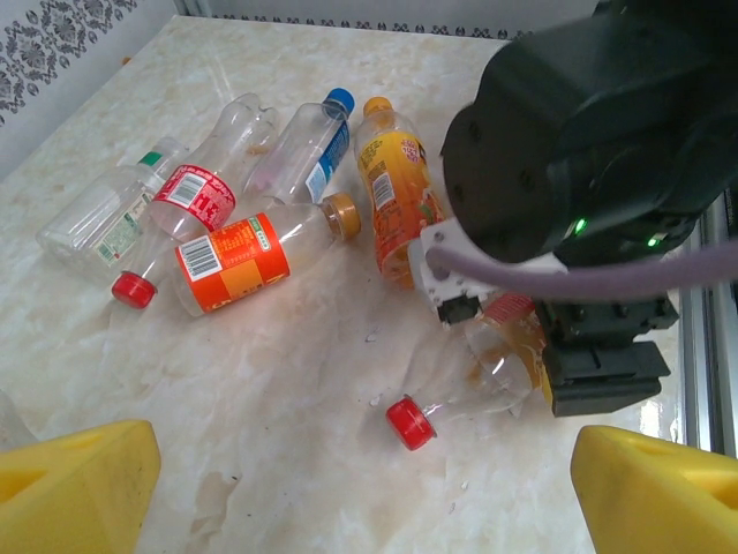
Loading items starting from the right side of the image, is the orange bottle at column 388, row 149 loaded after or before the pink-labelled bottle at column 193, row 204? Return JSON.
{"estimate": "before"}
Is it wrong to say the pink-labelled bottle at column 193, row 204 isn't to the right of the orange bottle at column 388, row 149? Return JSON.
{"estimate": "no"}
